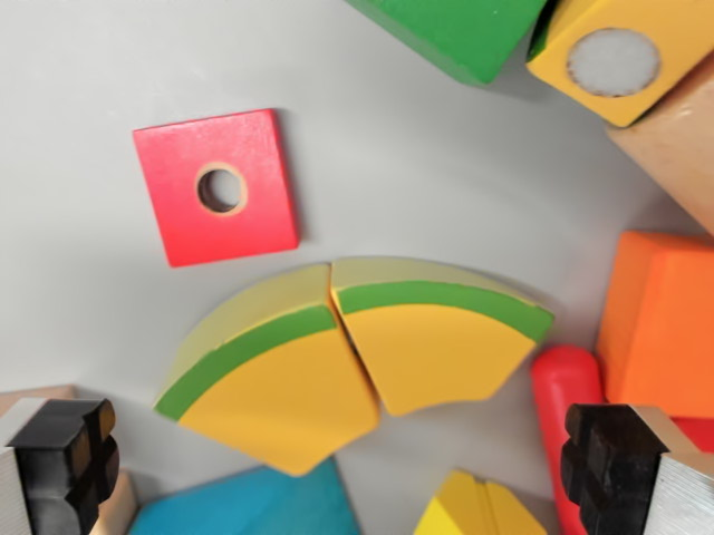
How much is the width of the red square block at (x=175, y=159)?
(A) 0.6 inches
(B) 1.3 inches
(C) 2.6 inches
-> (B)
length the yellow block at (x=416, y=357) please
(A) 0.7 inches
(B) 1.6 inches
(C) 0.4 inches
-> (B)
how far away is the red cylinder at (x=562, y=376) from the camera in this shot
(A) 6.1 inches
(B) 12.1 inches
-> (A)
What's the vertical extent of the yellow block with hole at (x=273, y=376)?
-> 1.0 inches
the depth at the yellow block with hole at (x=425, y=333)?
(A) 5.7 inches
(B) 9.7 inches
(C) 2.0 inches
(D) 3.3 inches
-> (A)
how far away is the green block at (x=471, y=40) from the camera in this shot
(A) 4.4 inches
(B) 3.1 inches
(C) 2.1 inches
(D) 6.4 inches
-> (A)
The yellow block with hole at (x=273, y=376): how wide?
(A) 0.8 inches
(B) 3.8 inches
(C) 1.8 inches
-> (C)
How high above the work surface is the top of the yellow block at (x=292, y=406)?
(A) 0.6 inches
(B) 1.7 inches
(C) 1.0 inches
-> (C)
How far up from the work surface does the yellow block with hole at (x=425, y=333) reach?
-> 0.8 inches
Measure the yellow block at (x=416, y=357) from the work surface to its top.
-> 0.8 inches
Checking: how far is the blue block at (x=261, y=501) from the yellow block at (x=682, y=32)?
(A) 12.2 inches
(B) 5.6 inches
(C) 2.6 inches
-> (B)
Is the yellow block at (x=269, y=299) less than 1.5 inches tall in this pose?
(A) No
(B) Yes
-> (B)
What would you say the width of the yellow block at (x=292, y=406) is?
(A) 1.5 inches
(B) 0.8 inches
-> (A)
